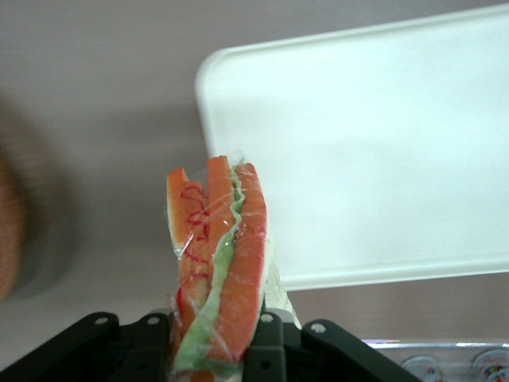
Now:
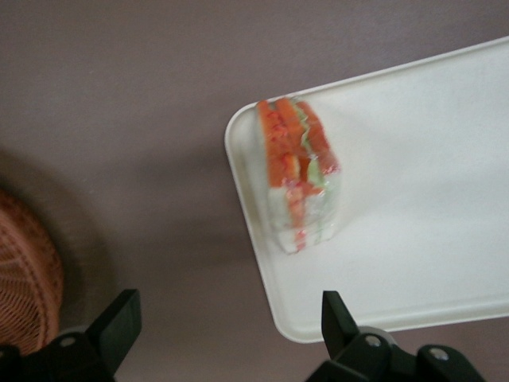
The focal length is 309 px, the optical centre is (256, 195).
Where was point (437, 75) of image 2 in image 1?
[414, 40]
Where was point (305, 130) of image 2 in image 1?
moved
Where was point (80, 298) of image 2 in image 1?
[41, 236]
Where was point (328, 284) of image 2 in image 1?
[290, 238]
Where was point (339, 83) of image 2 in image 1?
[319, 38]
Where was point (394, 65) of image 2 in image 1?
[374, 25]
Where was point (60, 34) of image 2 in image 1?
out of view
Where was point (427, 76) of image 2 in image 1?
[405, 40]
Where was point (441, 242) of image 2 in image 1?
[397, 205]
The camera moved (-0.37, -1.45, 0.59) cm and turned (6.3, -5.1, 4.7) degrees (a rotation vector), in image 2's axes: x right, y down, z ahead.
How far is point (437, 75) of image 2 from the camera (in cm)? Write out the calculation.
In image 1: (414, 40)
Lens distortion: small
With the camera's turn undone = (414, 40) rotated by (-6.3, 5.1, -4.7) degrees = (429, 61)
Parallax in y = 61 − 75 = -14 px
Pixels from centre = 61 − 195 = -134 px
Depth = (focal length × move down − pixels from centre × move ahead) / parallax = (309 × (-1.45) − (-134) × 0.59) / (-14) = (-448.05 − (-79.06)) / (-14) = -368.99 / (-14) = 26.4 cm
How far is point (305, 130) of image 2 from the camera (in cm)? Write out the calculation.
In image 1: it moved, so can't triangulate
Estimated depth ≈ 22.1 cm
